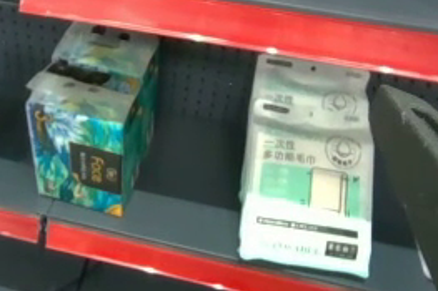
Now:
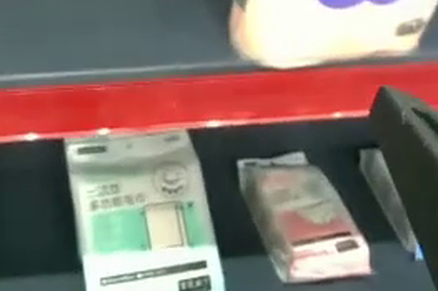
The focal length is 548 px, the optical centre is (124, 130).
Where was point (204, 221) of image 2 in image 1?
[364, 197]
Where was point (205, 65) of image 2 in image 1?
[425, 25]
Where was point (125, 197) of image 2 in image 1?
[297, 154]
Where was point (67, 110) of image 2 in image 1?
[300, 34]
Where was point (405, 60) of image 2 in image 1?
out of view
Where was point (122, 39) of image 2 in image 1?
out of view
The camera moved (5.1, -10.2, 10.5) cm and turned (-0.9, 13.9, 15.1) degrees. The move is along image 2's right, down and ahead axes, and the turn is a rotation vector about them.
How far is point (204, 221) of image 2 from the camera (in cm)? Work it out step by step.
Match in image 1: (364, 197)
Lens distortion: small
Without the rotation = (364, 197) rotated by (0.9, -13.9, -15.1) degrees = (227, 140)
Shift in y = 140 − 221 = -81 px
Pixels from centre = 140 − 130 = 10 px
Depth = (focal length × move down − pixels from centre × move ahead) ÷ shift = (548 × (-10.2) − 10 × 10.5) ÷ (-81) = (-5589.6 − 105) ÷ (-81) = -5694.6 ÷ (-81) = 70.3 cm
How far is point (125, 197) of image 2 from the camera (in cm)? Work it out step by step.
Match in image 1: (297, 154)
Lens distortion: small
Without the rotation = (297, 154) rotated by (0.9, -13.9, -15.1) degrees = (159, 118)
Shift in y = 118 − 197 = -79 px
Pixels from centre = 118 − 130 = -12 px
Depth = (focal length × move down − pixels from centre × move ahead) ÷ shift = (548 × (-10.2) − (-12) × 10.5) ÷ (-79) = (-5589.6 − (-126)) ÷ (-79) = -5463.6 ÷ (-79) = 69.2 cm
